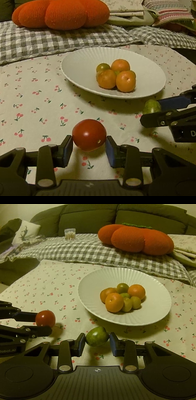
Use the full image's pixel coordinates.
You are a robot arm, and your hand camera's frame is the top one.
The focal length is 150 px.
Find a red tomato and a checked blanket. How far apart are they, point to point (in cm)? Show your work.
Red tomato: pixel (89, 135), depth ≈ 14.2 cm
Checked blanket: pixel (31, 39), depth ≈ 38.2 cm
Offset across the image ≈ 27.5 cm
Depth offset = 38.2 - 14.2 = 24.0 cm
Distance = √(offset across the image² + depth offset²) = √(27.5² + 24.0²) = 36.5 cm
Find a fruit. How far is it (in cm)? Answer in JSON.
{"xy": [151, 106], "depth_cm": 18.8}
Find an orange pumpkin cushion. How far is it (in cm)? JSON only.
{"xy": [61, 14], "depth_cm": 36.7}
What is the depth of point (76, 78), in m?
0.27
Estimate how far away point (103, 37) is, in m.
0.46
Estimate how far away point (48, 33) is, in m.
0.41
